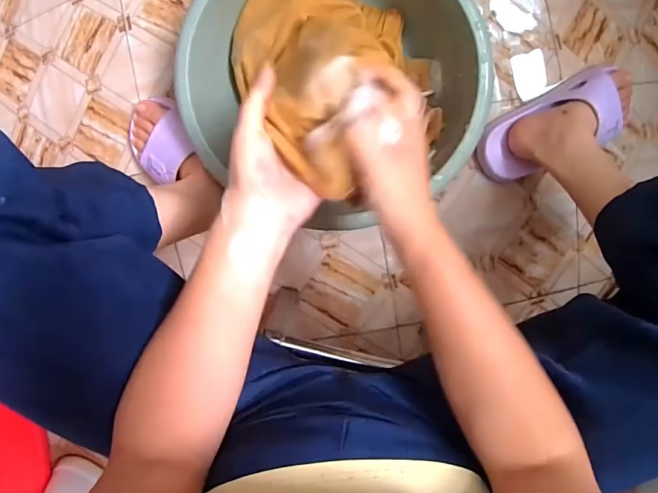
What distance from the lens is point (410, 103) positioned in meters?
0.36

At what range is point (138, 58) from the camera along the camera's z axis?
0.57 meters

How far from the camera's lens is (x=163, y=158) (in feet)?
1.83

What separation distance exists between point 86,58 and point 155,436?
0.56 meters

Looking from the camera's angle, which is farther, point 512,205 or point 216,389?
point 512,205

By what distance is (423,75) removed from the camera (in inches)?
21.27

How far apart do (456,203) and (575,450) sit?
0.40 meters

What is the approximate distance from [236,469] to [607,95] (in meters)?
0.61

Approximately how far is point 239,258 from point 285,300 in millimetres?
327

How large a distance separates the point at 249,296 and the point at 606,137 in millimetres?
497

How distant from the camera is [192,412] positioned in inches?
11.82

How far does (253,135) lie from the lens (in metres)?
0.35

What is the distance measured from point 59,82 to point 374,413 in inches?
25.44

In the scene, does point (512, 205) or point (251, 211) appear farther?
point (512, 205)

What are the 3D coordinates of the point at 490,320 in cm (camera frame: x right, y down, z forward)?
(11.8, 5.5, 31.5)

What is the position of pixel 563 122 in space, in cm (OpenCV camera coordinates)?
(29.5, -15.1, 50.1)

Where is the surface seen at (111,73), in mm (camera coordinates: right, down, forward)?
(-321, -253, 583)

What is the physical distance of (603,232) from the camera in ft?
1.37

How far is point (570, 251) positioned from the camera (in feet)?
2.06

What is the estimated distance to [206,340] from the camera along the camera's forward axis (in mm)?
320
